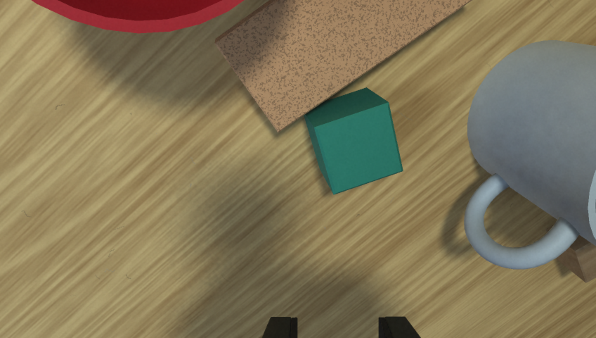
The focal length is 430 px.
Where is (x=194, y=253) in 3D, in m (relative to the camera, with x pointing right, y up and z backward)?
(-0.059, -0.049, -0.249)

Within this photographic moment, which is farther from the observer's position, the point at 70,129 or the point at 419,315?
the point at 419,315

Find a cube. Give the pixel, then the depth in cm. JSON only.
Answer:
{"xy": [354, 139], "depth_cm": 20.0}

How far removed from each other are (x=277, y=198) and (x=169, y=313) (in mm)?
98

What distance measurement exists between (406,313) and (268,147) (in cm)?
15.2

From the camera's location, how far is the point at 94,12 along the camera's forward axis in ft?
0.36

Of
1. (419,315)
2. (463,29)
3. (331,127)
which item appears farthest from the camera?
(419,315)

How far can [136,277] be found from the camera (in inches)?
9.82

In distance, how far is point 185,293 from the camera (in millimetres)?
259

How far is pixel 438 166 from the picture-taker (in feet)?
0.83

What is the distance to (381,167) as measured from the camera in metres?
0.21

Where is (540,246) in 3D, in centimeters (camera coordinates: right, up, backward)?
(10.6, -3.3, -18.9)

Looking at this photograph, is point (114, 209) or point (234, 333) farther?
point (234, 333)

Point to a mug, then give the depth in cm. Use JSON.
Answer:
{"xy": [537, 146], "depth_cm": 19.0}

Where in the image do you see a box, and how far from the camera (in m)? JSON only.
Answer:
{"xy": [320, 47], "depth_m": 0.193}

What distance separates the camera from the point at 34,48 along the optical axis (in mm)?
197

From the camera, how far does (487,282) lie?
0.29 meters

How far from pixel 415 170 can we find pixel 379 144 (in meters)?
0.06

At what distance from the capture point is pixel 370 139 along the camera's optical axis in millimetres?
201

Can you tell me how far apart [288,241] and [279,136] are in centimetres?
6.5
